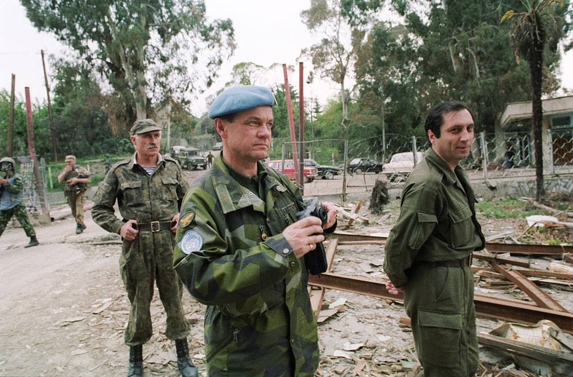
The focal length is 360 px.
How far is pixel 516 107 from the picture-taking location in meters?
20.9

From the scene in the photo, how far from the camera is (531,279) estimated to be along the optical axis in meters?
4.70

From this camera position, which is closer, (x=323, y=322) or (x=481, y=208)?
(x=323, y=322)

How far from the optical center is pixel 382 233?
23.1 ft

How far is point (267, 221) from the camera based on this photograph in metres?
1.63

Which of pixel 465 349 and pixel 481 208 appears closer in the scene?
pixel 465 349

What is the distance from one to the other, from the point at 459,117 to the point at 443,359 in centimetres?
150

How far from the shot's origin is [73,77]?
74.9ft

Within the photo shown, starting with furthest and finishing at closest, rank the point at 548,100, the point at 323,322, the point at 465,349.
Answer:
the point at 548,100, the point at 323,322, the point at 465,349

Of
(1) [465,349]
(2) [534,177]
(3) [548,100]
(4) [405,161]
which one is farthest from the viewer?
(3) [548,100]

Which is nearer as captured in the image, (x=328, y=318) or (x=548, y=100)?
(x=328, y=318)

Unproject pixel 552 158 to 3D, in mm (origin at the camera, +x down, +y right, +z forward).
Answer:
(-922, 8270, 11125)

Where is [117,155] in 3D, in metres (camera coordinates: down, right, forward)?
(-2.89, -14.77, 31.34)

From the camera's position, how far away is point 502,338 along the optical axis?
3.01 meters

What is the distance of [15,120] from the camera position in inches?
1168

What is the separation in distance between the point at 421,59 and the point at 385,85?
3704 millimetres

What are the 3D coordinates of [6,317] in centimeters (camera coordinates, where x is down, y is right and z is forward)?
(167, -362, 463)

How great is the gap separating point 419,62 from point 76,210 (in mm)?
30043

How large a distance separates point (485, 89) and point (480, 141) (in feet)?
55.7

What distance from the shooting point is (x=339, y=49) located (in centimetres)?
3328

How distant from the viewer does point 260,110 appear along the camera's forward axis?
5.30 ft

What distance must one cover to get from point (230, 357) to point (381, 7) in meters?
35.9

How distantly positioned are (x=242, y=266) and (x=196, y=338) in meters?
3.04
